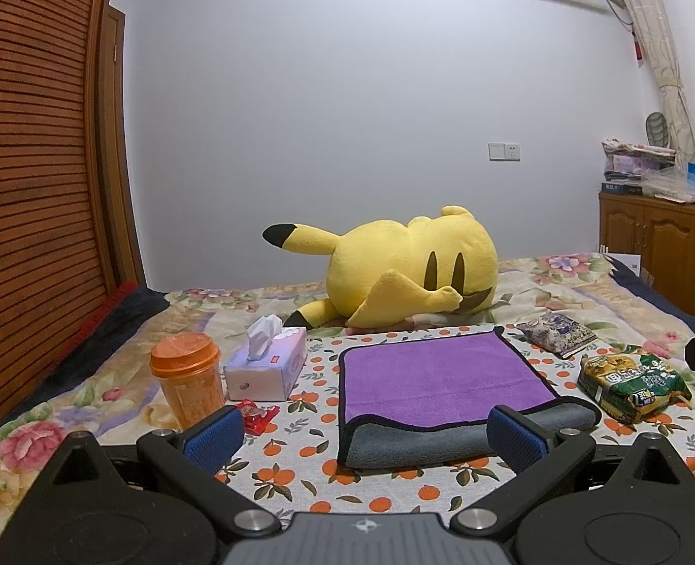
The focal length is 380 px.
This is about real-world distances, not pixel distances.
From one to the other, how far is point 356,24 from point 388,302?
63.50 inches

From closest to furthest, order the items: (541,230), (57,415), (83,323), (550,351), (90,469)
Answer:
(90,469) < (57,415) < (550,351) < (83,323) < (541,230)

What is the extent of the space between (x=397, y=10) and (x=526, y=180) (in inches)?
44.09

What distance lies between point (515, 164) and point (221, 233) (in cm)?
154.3

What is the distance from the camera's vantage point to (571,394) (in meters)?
0.43

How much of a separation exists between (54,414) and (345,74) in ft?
5.87

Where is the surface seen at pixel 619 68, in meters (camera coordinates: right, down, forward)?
(1.557, -1.328, 1.530)

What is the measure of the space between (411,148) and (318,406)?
1.55 m

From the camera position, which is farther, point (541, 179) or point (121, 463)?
point (541, 179)

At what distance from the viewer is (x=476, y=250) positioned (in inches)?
30.29

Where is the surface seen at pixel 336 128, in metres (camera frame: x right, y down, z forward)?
(-0.060, -0.749, 1.734)

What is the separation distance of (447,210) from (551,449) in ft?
2.76

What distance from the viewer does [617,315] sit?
2.294 feet

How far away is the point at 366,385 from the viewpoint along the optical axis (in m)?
0.52

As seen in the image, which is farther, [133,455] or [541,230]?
[541,230]

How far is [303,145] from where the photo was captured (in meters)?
1.76

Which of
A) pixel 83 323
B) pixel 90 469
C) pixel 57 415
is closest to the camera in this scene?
pixel 90 469

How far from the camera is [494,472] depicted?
1.054ft

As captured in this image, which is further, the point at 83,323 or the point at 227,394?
the point at 83,323

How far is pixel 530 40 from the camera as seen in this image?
1.56 meters

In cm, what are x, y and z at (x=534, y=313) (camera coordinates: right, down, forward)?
(42.2, 6.4, 78.0)

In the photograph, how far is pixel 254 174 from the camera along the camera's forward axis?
1.79m

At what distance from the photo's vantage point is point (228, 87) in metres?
1.68
